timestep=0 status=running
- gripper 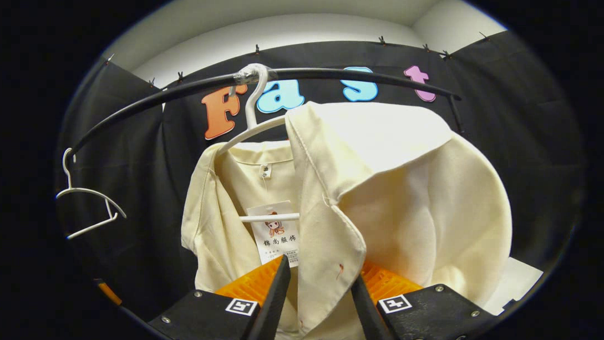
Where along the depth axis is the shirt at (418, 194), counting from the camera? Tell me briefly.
The shirt at (418, 194) sits about 94 millimeters away.

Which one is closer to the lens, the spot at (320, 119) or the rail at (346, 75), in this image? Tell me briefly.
The spot at (320, 119) is closer to the camera.

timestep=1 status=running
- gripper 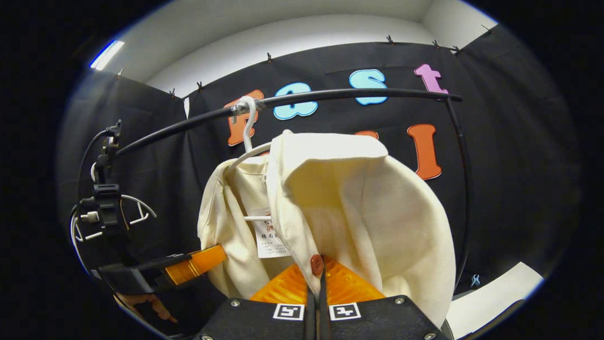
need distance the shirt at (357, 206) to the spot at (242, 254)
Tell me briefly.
Roughly 192 millimeters.

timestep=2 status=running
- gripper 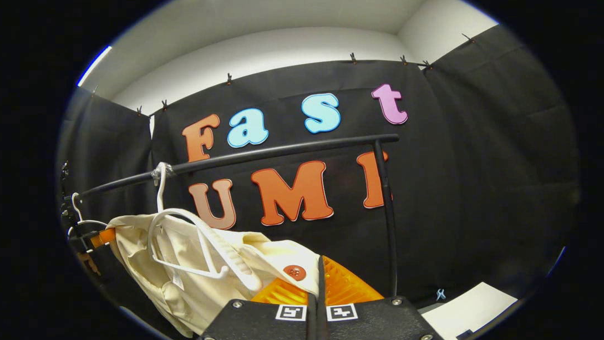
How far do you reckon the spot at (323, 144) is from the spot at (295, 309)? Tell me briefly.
roughly 292 millimeters

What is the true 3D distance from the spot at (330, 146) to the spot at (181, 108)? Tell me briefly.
It's about 1223 millimeters.

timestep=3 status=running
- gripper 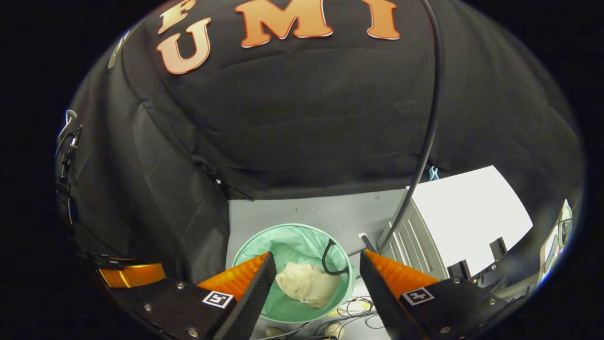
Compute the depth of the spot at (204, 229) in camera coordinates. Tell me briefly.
About 924 millimeters from the camera.

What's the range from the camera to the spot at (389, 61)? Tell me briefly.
That's 554 millimeters.

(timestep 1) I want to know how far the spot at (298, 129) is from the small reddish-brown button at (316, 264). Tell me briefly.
Estimated: 841 millimeters.

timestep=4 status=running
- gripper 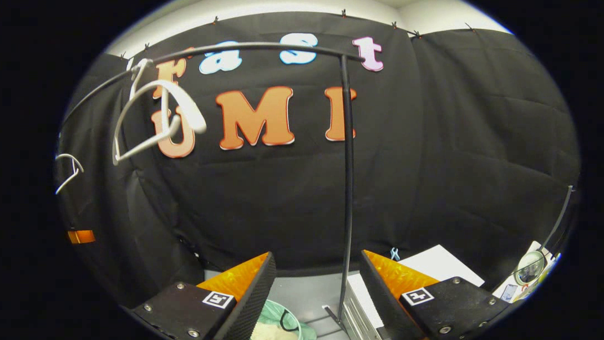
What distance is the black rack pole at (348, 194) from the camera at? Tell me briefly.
Looks like 381 millimeters.

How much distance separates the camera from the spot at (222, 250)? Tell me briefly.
Estimated at 980 millimeters.

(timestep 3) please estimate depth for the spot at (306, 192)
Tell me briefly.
It's about 1134 millimeters away.

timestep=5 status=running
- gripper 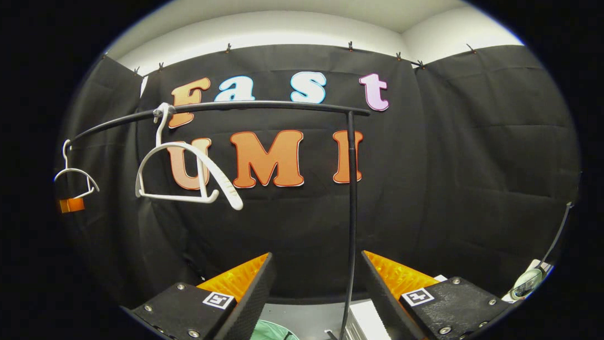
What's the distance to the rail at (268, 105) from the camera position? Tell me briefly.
It's roughly 333 millimeters from the lens.

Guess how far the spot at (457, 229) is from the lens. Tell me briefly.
715 millimeters or so.

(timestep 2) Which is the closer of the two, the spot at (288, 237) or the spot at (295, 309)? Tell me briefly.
Pretty sure it's the spot at (295, 309).

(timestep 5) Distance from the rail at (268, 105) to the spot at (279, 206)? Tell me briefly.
roughly 669 millimeters

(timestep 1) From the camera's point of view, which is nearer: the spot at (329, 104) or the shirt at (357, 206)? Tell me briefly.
The shirt at (357, 206) is the nearer one.

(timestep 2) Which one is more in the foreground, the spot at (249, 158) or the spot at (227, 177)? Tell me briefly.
the spot at (249, 158)

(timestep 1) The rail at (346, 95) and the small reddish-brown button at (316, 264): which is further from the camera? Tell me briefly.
The rail is further.

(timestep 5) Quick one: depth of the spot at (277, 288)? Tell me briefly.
I'd estimate 900 millimeters.

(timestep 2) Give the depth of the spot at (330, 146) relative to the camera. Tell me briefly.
Roughly 322 millimeters.

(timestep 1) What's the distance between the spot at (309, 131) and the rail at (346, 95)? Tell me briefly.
About 629 millimeters apart.

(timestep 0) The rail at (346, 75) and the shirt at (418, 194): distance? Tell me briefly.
Somewhere around 204 millimeters.

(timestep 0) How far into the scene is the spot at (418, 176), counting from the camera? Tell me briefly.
Roughly 94 millimeters from the viewpoint.

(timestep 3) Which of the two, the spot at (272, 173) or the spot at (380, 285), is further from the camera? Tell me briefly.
I'd go with the spot at (272, 173).

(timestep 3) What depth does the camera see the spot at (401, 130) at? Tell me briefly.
Somewhere near 782 millimeters.

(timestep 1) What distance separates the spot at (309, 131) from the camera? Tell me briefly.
Depth: 882 millimeters.

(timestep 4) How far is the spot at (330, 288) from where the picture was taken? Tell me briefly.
Its depth is about 1040 millimeters.

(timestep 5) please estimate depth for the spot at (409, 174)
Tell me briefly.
Approximately 941 millimeters.

